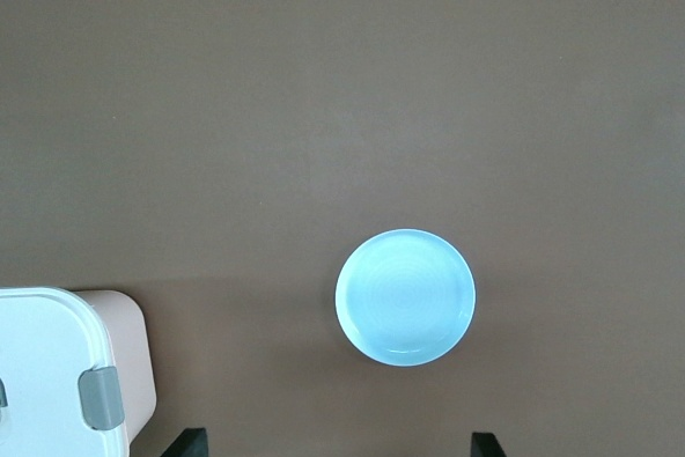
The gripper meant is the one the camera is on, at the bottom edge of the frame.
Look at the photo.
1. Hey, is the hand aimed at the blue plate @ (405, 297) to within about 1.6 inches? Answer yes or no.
no
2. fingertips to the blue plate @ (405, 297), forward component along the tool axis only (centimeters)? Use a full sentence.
The axial distance from the jaws to the blue plate @ (405, 297) is 44.1 centimeters.
